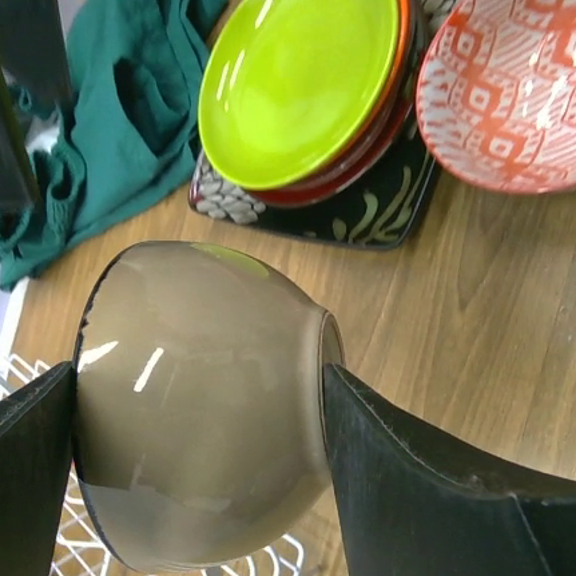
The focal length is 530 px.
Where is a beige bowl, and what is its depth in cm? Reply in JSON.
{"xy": [202, 348], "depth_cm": 13.3}
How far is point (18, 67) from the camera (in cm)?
19.0
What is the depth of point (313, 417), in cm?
13.6
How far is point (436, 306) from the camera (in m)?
0.295
